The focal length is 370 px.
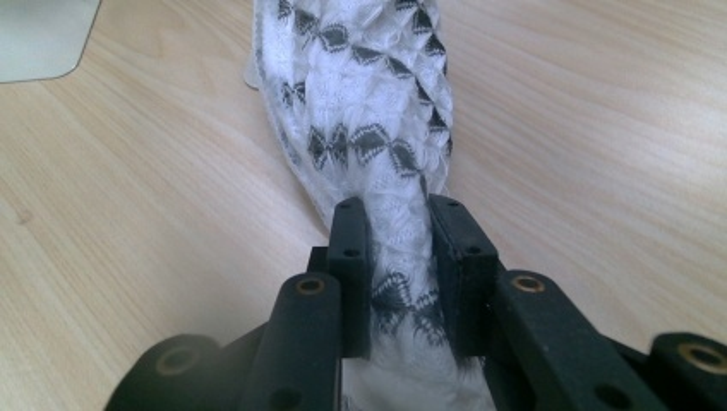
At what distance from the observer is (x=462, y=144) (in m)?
0.154

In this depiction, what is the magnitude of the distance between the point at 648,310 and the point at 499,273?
0.084m

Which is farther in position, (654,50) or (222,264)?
(654,50)

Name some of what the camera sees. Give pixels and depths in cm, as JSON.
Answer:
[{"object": "cloth", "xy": [369, 103], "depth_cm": 9.6}]

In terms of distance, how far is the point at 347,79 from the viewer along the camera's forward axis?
10.2 cm

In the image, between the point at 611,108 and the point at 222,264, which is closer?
the point at 222,264

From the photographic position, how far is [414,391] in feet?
0.259

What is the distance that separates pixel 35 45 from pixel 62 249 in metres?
0.125

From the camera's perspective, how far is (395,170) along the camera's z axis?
3.48 inches

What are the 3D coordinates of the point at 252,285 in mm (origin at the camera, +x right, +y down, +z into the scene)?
(-38, 28, 128)

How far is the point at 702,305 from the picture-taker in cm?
12.2

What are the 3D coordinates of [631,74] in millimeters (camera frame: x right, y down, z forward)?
(126, -61, 173)

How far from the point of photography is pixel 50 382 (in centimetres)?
11.4

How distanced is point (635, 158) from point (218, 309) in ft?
0.553

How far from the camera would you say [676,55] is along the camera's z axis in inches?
7.02

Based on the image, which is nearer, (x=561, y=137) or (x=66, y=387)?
(x=66, y=387)

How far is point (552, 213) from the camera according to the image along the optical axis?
13.8 cm

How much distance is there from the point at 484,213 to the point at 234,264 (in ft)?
0.304
